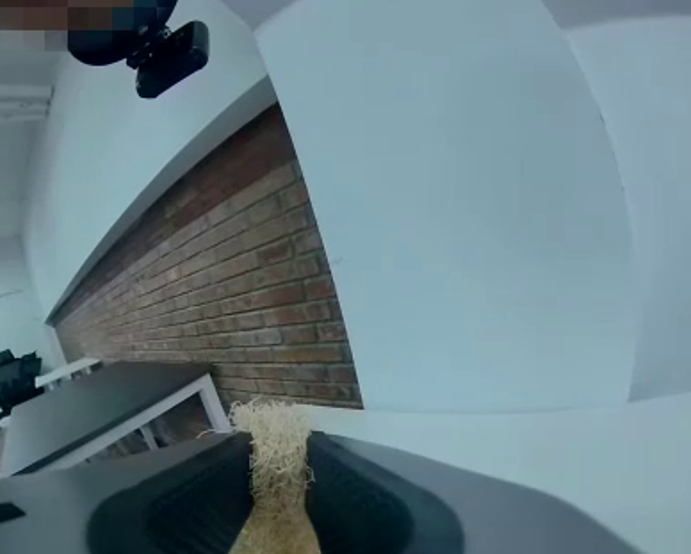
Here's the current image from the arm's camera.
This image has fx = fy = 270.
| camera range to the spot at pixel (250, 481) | 8.5 cm |
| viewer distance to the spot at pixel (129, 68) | 61.2 cm |
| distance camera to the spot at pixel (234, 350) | 85.8 cm |
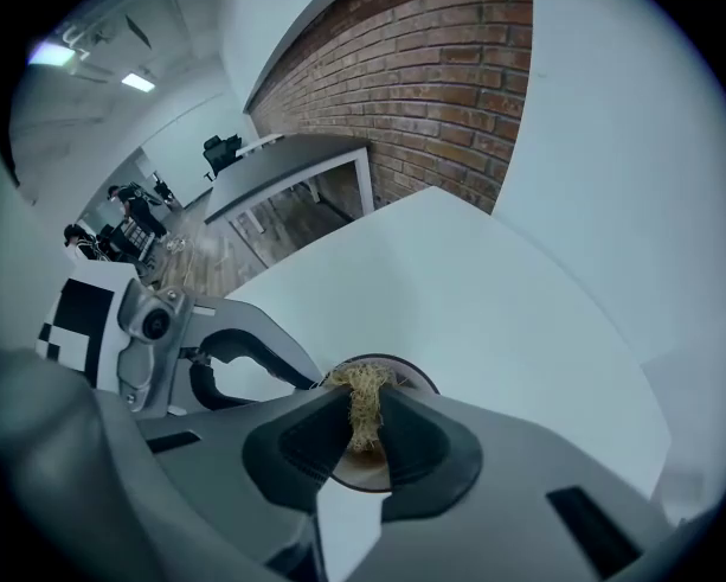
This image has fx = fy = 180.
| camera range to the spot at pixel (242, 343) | 11.5 cm |
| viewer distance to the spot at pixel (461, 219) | 29.9 cm |
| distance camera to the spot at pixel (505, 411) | 13.9 cm |
